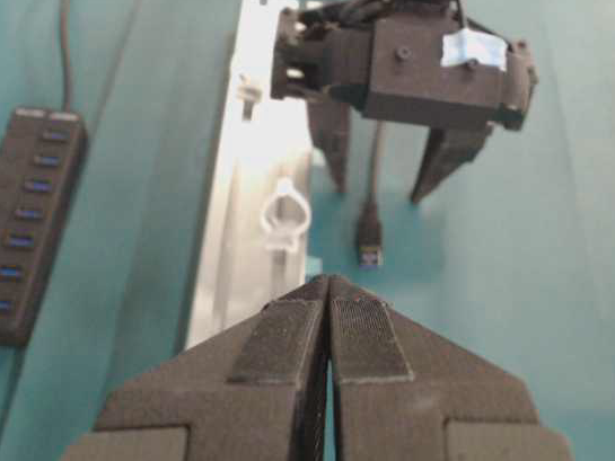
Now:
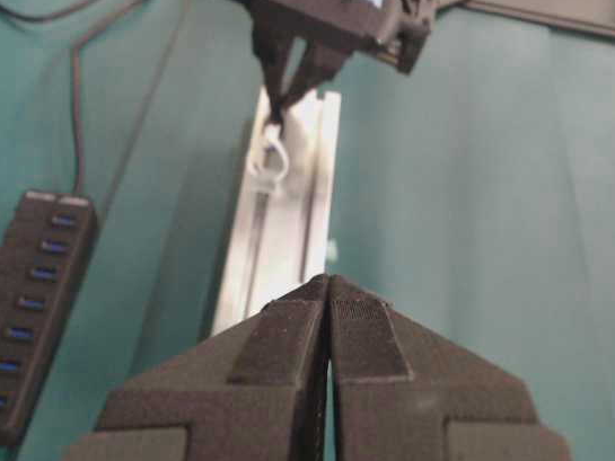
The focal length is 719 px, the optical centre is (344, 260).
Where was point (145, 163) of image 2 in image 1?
[131, 79]
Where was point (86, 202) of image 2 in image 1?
[76, 117]
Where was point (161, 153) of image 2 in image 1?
[147, 69]
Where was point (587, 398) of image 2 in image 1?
[569, 286]
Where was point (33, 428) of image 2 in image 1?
[38, 329]
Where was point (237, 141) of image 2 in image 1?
[220, 54]
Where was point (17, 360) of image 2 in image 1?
[18, 265]
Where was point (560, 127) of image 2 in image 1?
[544, 30]
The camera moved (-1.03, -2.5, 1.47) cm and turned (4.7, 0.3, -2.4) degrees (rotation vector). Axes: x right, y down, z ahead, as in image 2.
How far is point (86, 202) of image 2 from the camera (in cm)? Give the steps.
In image 1: (76, 117)
Lens distortion: small
With the camera's turn undone = (76, 117) rotated by (-4.7, -0.3, 2.4) degrees = (80, 166)
Disparity in y = 166 − 202 = -36 px
Pixels from centre = 166 − 260 = -94 px
Depth = (focal length × move down − pixels from centre × move ahead) / disparity = (719 × (-2.5) − (-94) × 1.47) / (-36) = (-1797.5 − (-138.18)) / (-36) = -1659.32 / (-36) = 46.1 cm
